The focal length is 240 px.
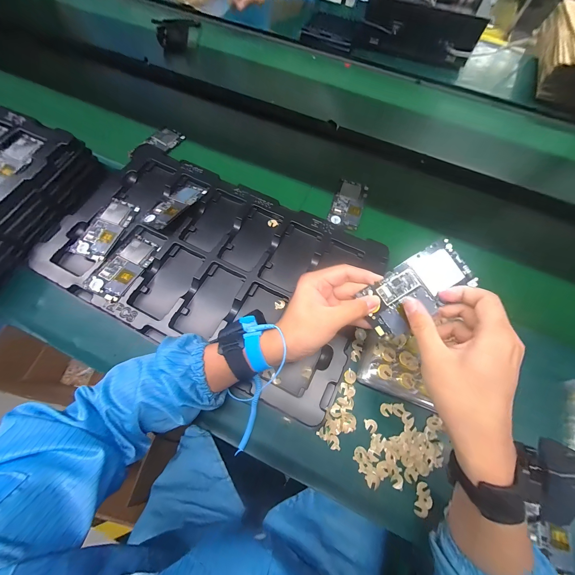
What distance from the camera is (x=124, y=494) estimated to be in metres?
0.532

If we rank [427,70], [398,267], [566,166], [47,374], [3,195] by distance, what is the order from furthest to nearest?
1. [47,374]
2. [427,70]
3. [566,166]
4. [3,195]
5. [398,267]

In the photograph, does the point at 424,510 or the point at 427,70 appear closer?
the point at 424,510

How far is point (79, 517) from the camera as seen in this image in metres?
0.218

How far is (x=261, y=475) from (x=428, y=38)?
1.150 m

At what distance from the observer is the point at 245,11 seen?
73.6 centimetres

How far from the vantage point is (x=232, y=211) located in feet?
1.564

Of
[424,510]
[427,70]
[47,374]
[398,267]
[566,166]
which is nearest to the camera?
[398,267]

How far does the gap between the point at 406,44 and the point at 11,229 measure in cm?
105.5

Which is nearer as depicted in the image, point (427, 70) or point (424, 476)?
point (424, 476)

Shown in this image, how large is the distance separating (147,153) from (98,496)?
548mm

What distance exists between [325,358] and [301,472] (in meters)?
0.156

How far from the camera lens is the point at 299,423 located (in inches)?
13.98

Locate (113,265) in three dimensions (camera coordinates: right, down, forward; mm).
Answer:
(-300, -38, 419)

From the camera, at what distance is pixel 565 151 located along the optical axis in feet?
2.135

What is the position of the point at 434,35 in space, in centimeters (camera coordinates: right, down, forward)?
(40.9, -69.9, 67.8)

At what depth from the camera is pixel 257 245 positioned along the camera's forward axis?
45.5 centimetres

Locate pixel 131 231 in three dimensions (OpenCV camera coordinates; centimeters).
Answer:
(-28.6, -10.1, 44.5)

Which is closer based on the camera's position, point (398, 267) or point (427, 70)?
point (398, 267)

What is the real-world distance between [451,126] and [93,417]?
1062mm

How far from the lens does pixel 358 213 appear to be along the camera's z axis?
19.82 inches

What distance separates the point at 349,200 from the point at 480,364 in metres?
0.399

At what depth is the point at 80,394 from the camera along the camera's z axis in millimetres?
294
